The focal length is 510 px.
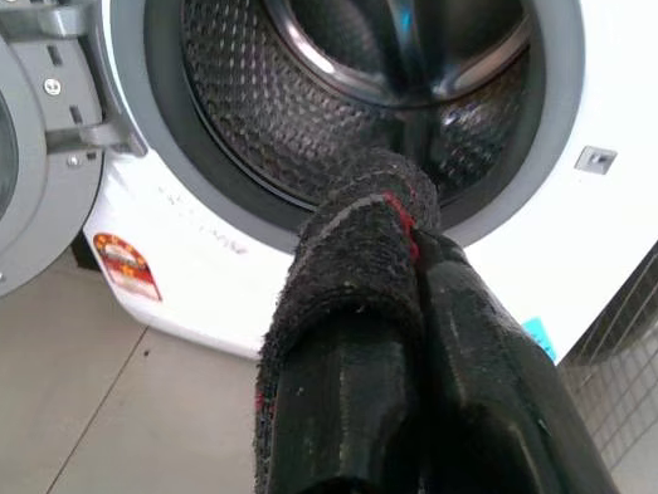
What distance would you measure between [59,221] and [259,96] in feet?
0.811

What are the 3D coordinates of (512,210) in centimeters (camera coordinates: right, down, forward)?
(14.8, -2.9, 40.8)

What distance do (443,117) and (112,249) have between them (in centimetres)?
43.9

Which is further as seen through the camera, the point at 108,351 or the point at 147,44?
the point at 108,351

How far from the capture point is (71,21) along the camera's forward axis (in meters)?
0.365

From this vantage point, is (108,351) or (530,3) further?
(108,351)

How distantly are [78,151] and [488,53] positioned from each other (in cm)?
42.2

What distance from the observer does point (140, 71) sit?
415mm

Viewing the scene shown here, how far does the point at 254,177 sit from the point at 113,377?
1.258 ft

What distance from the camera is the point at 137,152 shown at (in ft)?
1.518

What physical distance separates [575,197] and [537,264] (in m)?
0.073

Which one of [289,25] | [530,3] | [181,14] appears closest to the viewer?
[530,3]

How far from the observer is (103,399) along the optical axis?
0.693m

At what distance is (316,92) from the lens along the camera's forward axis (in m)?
0.654

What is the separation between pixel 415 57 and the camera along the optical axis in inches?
27.48

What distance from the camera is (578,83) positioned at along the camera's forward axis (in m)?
0.329

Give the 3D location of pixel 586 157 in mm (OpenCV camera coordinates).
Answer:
(183, -63, 358)

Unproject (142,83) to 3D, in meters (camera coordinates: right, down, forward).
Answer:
(-0.152, -0.134, 0.423)

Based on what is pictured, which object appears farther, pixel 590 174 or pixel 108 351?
pixel 108 351

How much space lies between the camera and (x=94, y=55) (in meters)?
0.391

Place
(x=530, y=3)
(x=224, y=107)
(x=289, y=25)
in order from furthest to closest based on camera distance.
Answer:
1. (x=289, y=25)
2. (x=224, y=107)
3. (x=530, y=3)

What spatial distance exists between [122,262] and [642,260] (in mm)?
530

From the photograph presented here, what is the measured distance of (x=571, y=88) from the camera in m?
0.333
